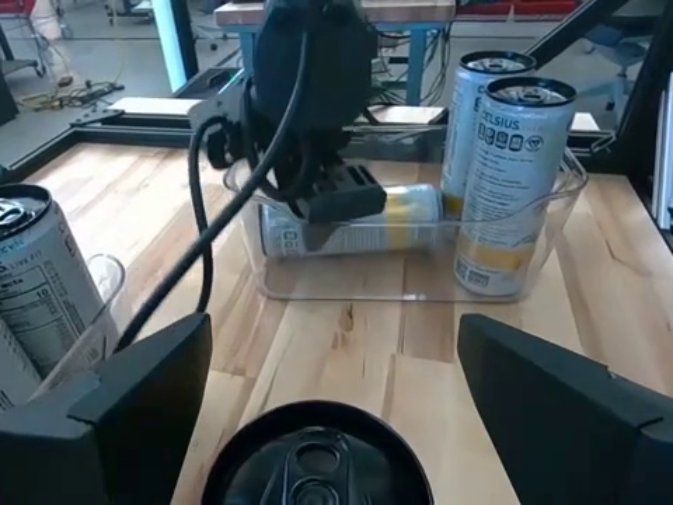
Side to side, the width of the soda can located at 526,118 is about 5 cm.
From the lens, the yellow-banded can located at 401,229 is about 35 cm away.
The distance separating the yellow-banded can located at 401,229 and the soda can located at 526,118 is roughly 12 cm.
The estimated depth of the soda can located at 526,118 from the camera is 27 cm.
